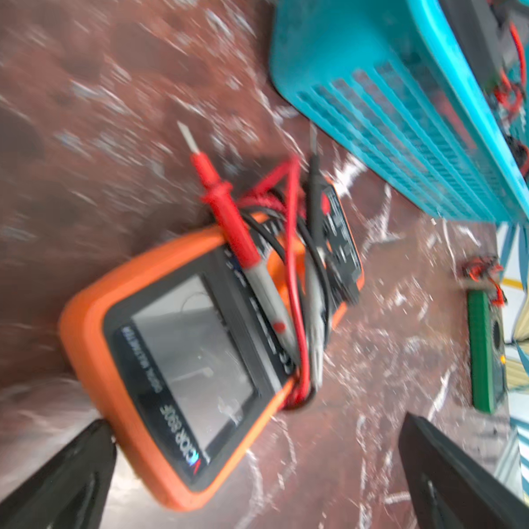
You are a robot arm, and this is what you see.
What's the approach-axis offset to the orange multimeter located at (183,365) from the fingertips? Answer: 0.016 m
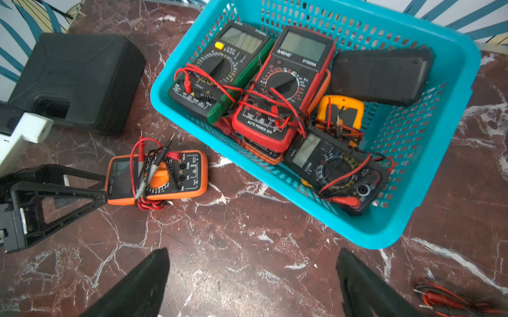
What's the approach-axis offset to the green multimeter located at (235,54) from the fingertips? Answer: 0.237 m
